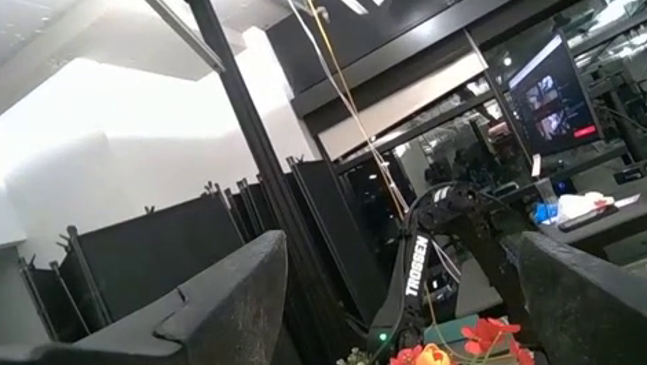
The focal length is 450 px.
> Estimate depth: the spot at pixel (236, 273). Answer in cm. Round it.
8cm.
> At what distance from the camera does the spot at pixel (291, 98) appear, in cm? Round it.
365cm.
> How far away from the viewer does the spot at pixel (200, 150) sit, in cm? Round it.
341cm.
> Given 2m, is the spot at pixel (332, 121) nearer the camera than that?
No.
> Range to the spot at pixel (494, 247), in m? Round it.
0.70m.
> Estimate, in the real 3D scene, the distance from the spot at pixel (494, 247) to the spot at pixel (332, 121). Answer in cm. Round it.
300cm.
